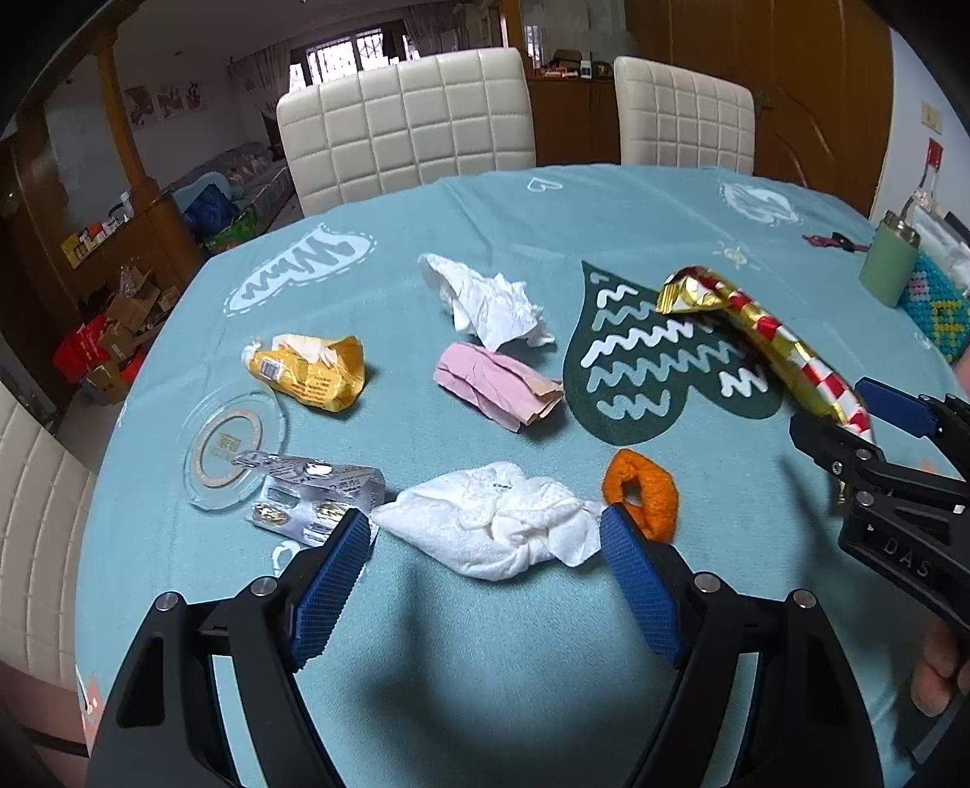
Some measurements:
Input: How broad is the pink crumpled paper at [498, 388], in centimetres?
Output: 3.0cm.
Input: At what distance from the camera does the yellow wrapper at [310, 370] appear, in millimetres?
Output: 192mm.
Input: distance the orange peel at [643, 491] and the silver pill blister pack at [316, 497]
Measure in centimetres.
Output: 14.2cm.
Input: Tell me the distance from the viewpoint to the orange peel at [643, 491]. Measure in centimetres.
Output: 12.4cm.
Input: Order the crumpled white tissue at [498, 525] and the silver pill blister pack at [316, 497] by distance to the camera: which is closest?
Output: The crumpled white tissue.
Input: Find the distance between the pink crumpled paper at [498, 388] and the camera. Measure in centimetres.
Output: 16.6cm.
